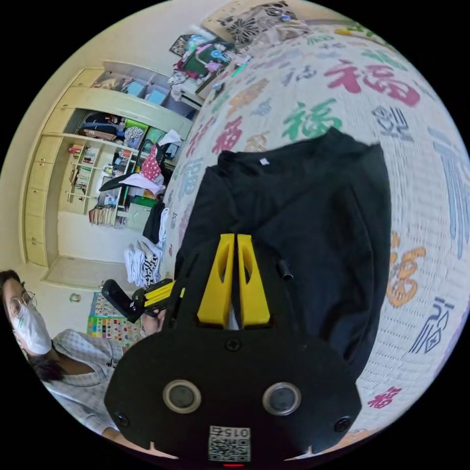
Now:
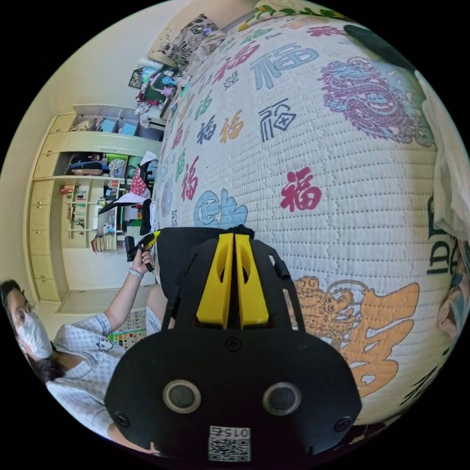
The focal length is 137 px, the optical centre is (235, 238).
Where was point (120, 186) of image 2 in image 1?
[132, 157]
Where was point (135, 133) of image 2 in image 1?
[162, 103]
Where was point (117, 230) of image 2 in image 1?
[119, 205]
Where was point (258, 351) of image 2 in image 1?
on the gripper
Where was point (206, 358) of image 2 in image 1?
on the gripper
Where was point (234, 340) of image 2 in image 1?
on the gripper
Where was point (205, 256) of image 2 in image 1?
on the gripper
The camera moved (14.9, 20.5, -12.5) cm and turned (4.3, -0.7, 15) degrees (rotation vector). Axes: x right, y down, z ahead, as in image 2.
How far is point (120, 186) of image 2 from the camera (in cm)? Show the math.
In image 1: (132, 157)
Lens distortion: too large to triangulate
Depth ≈ 160.9 cm
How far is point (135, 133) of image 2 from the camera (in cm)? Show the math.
In image 1: (162, 103)
Lens distortion: too large to triangulate
Depth ≈ 151.5 cm
